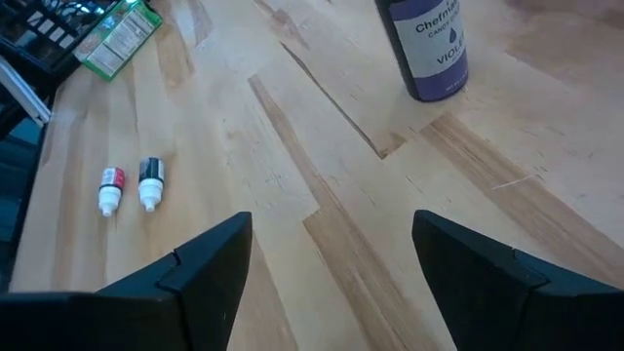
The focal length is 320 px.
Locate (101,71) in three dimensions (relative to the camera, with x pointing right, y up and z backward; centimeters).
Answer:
(-29.6, 14.6, -44.7)

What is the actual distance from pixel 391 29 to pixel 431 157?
6.6cm

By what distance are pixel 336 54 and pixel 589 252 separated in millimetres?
190

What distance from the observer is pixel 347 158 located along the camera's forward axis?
18.9 cm

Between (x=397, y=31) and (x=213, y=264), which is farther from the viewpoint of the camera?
(x=397, y=31)

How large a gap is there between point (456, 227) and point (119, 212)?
288 millimetres

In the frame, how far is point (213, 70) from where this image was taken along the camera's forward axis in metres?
0.321

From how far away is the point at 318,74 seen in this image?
9.38 inches

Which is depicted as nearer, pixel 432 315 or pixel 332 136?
pixel 432 315

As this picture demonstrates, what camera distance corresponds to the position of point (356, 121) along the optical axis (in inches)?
7.83

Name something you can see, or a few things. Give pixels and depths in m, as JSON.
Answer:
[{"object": "slim dark bottle", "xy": [428, 49], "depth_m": 0.147}]

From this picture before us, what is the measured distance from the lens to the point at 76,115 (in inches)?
18.20

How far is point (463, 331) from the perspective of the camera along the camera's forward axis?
80mm

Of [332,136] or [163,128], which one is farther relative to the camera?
[163,128]

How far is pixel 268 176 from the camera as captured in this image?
214 millimetres

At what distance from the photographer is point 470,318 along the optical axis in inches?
3.03

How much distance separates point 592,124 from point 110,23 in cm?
54.9

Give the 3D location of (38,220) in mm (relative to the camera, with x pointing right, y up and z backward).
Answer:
(-310, -53, -358)
